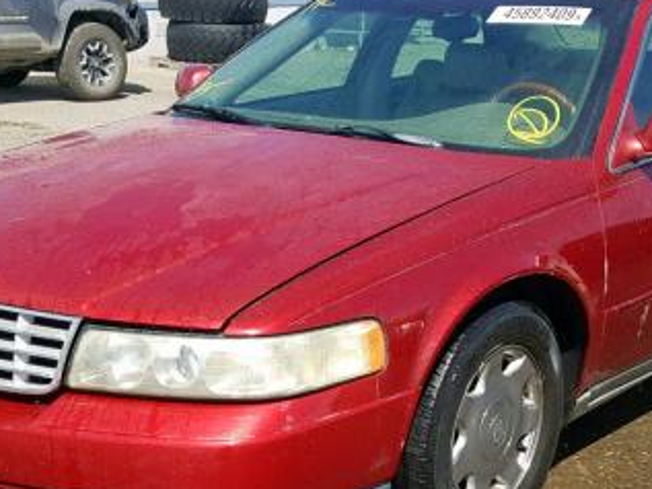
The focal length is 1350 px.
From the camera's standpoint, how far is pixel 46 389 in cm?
309

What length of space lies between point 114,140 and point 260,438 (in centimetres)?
167

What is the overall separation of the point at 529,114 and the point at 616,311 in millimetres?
660

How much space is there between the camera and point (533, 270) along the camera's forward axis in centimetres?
358

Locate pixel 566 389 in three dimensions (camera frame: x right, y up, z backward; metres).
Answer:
(0.72, -0.43, -3.99)

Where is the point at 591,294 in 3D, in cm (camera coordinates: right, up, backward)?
(76, -14, -385)

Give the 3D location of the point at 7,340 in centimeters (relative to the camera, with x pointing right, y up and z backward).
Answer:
(-74, -22, -315)

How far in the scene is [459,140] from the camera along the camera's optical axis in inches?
161

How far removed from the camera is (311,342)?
305cm

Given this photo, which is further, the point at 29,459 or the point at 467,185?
the point at 467,185

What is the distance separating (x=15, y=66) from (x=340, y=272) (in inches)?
474

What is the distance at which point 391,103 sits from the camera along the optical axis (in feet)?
14.4

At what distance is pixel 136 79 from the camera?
17.5 m

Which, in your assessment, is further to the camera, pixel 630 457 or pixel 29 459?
pixel 630 457

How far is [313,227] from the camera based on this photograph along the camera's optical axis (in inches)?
133

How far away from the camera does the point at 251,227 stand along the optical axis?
3.39 metres

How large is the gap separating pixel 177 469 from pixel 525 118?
174cm

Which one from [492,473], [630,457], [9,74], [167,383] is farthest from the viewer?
[9,74]

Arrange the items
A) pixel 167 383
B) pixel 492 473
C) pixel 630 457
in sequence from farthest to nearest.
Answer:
pixel 630 457, pixel 492 473, pixel 167 383

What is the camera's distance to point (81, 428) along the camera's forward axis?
3.01 meters

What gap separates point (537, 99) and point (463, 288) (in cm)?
104

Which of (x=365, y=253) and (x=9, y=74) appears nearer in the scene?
(x=365, y=253)

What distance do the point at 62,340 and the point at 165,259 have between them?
0.32 m
